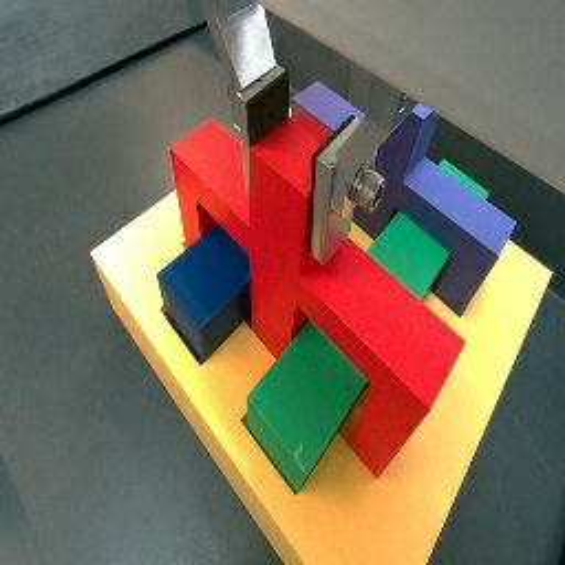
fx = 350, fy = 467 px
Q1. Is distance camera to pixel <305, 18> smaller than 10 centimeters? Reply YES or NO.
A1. YES.

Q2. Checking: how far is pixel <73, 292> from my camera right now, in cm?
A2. 27.2 centimeters.

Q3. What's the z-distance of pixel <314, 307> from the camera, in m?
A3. 0.146 meters.

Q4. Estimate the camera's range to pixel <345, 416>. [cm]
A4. 16.1 centimeters.

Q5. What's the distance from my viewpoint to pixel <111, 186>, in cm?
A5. 32.7 centimeters.

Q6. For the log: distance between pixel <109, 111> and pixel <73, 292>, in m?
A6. 0.185 meters.

